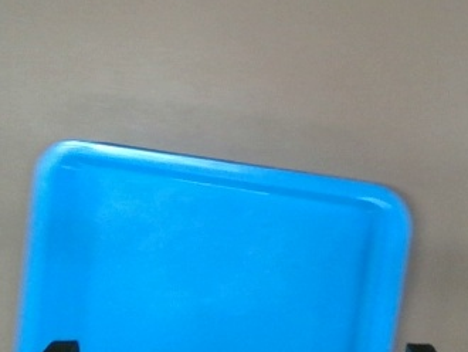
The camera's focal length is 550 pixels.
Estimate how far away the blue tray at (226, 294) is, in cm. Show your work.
Physical span ≈ 33.6 cm
Edge pixels: (24, 283), (391, 339)
Span in pixels = √((391 − 24)² + (339 − 283)²) = 371 px
Distance = focal length × physical span ÷ span in pixels = 550 × 33.6 ÷ 371 = 49.8 cm
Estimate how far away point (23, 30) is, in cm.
51.9
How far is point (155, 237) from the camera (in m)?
0.51
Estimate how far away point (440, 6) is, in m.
0.48
